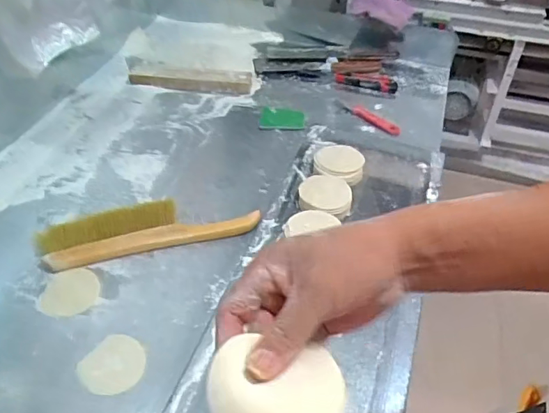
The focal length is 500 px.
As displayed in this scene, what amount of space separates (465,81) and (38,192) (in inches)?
78.13

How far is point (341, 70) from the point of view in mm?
1244

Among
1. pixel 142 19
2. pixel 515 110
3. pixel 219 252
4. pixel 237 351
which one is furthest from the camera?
pixel 515 110

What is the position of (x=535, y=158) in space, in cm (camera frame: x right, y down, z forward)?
(129.3, -24.0, 248.3)

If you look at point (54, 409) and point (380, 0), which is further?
point (380, 0)

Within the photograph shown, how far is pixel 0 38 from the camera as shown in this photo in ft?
2.720

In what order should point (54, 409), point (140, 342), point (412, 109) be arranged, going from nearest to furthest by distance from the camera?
point (54, 409)
point (140, 342)
point (412, 109)

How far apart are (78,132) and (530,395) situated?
906mm

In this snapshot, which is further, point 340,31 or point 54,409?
point 340,31

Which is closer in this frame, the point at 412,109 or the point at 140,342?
the point at 140,342

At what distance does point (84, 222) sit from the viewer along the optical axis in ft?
2.598

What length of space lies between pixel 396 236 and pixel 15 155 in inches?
33.01

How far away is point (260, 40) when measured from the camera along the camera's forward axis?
134.6 cm

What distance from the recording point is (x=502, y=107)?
235.5 centimetres

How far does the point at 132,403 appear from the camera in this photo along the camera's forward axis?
62.3cm

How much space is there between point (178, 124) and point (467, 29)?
1516 mm

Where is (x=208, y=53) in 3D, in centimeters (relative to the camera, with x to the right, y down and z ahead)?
(-16.4, -38.1, 124.8)

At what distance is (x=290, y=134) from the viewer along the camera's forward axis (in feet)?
3.413

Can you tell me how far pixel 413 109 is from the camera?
3.872ft

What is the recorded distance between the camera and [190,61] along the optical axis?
4.078 feet

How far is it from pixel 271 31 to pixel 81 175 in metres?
0.711

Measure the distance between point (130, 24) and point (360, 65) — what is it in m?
0.609

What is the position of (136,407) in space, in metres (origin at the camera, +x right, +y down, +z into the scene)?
(-0.171, 0.248, 0.619)
